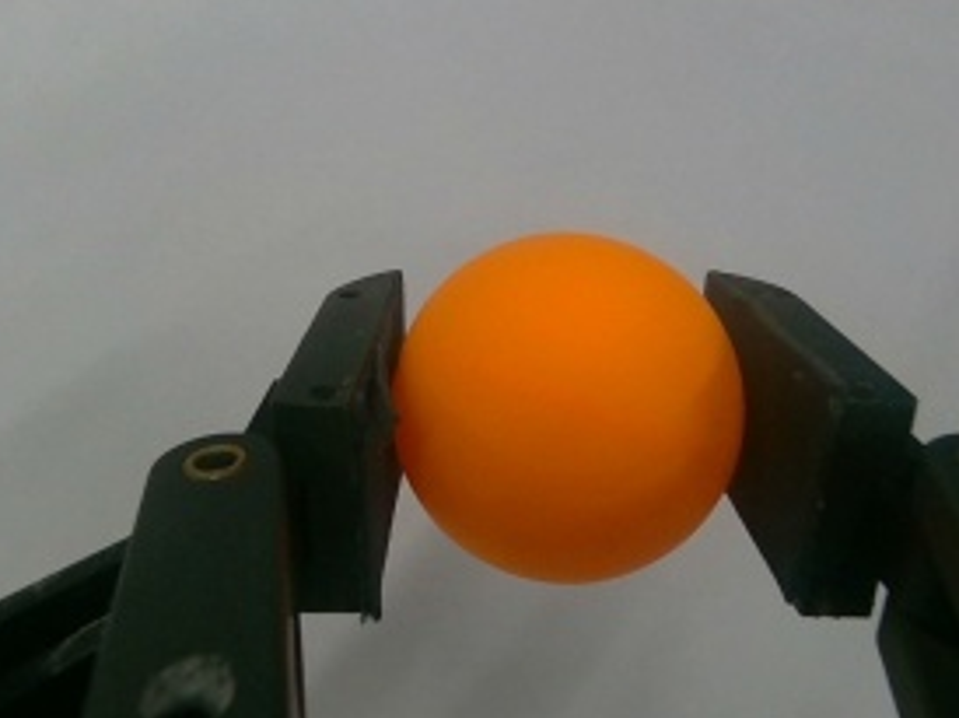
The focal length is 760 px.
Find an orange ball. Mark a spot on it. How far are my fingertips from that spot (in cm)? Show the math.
Where the fingertips would meet: at (544, 339), depth ≈ 11.2 cm
Orange ball: at (565, 383), depth ≈ 8.2 cm
Forward = object depth − fingertip depth = 8.2 − 11.2 = -3.0 cm
Right of the fingertips ≈ 0.0 cm
Down from the fingertips ≈ 0.4 cm
Straight-line distance = √(forward² + right² + down²) = √((-3.0)² + 0.0² + 0.4²) = 3.0 cm
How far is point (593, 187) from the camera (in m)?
0.194
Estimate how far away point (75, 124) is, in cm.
17.6
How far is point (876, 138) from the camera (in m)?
0.220
